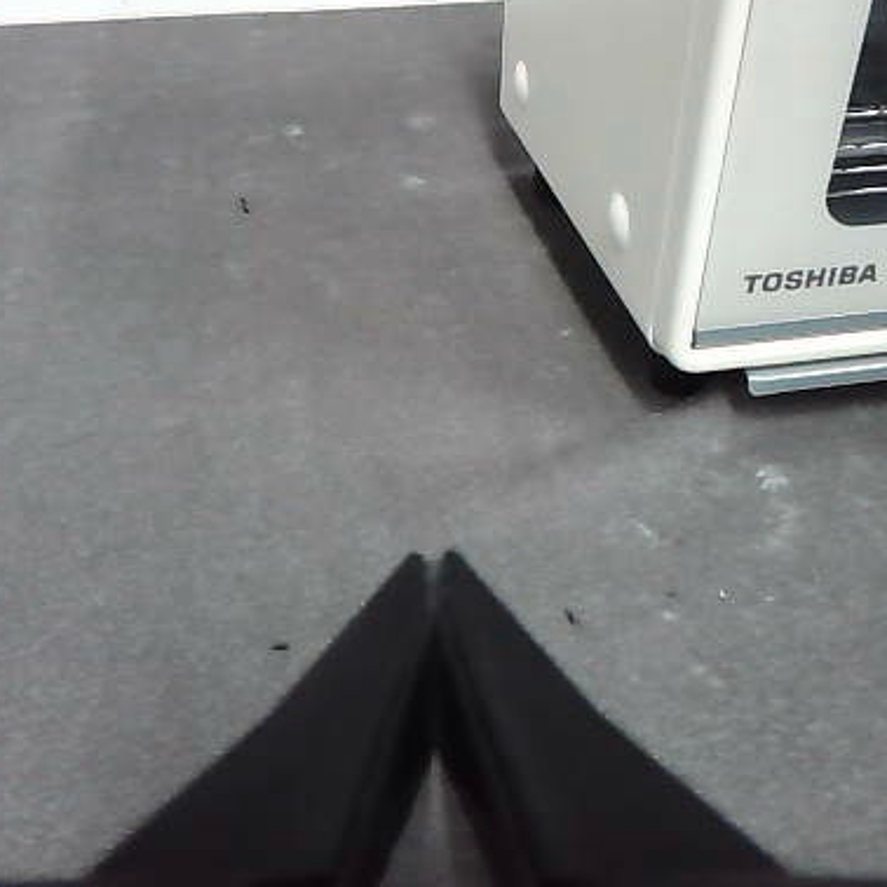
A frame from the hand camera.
Question: Looking at the image, is the cream TOSHIBA toaster oven situated on the gripper's left or right? Tell me briefly.
Answer: Right, I think.

Question: How much higher or lower than the tool line is the cream TOSHIBA toaster oven, as seen by the wrist camera, in m? Answer in a sentence.
Answer: I'd say 0.039 m up.

Question: What advance is still needed to bring the fingertips level with the cream TOSHIBA toaster oven, in m? Tell me briefly.
Answer: Something like 0.171 m.

